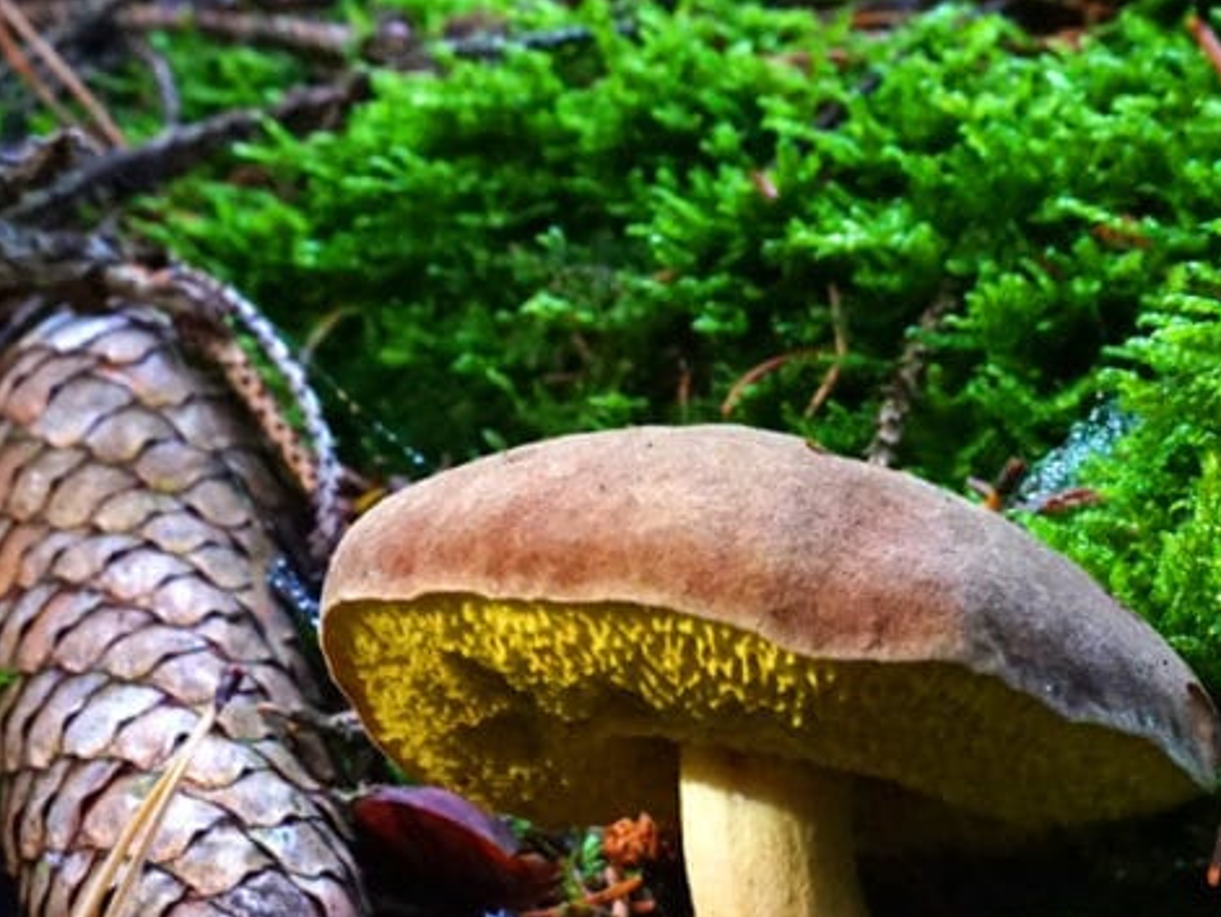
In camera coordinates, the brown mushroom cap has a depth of nineteen centimetres.
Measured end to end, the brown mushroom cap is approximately nine centimetres.
